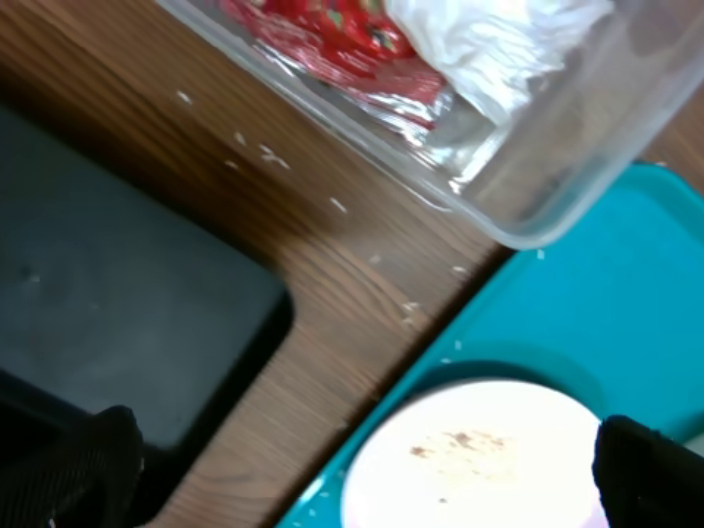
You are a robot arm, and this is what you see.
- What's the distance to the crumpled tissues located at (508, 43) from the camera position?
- roughly 0.218 meters
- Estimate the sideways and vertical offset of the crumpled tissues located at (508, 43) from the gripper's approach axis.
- right 0.064 meters and up 0.068 meters
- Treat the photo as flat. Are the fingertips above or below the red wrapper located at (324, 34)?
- below
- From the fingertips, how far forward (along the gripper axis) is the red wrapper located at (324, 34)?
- roughly 0.173 meters
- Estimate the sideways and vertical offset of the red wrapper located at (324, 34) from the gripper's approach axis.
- left 0.020 meters and up 0.071 meters
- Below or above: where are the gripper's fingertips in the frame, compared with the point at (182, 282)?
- below
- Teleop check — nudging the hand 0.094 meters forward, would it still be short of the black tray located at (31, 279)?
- yes
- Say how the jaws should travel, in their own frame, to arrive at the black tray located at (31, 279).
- left 0.193 meters, down 0.054 meters and forward 0.169 meters
